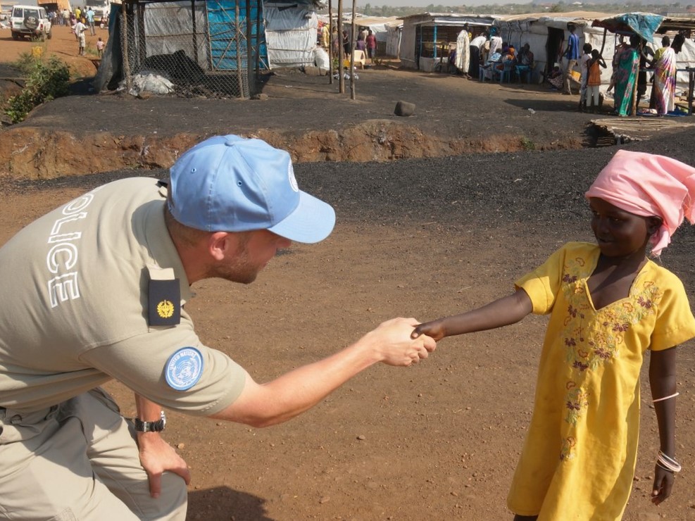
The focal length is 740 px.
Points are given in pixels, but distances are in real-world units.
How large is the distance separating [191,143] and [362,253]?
5983mm

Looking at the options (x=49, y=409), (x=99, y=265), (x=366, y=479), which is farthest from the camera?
(x=366, y=479)

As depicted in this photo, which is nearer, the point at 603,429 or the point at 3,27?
the point at 603,429

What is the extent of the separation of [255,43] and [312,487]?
2355cm

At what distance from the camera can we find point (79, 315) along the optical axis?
2.07 m

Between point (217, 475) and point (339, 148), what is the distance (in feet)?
30.6

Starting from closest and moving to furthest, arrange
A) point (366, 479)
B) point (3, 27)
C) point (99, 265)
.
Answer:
point (99, 265) → point (366, 479) → point (3, 27)

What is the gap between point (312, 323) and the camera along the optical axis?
576 cm

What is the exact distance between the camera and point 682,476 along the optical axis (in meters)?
3.74

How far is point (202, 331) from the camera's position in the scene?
567 centimetres

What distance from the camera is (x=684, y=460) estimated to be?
387cm

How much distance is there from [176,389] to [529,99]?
2173cm

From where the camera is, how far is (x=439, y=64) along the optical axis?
33.1 meters

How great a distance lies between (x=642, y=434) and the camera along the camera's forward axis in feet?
13.5

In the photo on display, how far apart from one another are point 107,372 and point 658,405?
1.87 meters

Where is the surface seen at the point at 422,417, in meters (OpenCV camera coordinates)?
(0.44, 0.92, 4.35)

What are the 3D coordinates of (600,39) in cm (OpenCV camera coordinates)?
(827, -725, 2437)

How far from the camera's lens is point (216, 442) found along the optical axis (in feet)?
13.6

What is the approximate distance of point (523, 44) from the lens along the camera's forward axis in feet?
95.4

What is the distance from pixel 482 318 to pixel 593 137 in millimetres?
11823

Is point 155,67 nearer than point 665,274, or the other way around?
point 665,274

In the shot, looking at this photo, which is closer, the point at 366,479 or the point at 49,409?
the point at 49,409

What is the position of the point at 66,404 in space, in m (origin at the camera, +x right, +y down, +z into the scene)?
(-0.98, 0.50, 2.59)
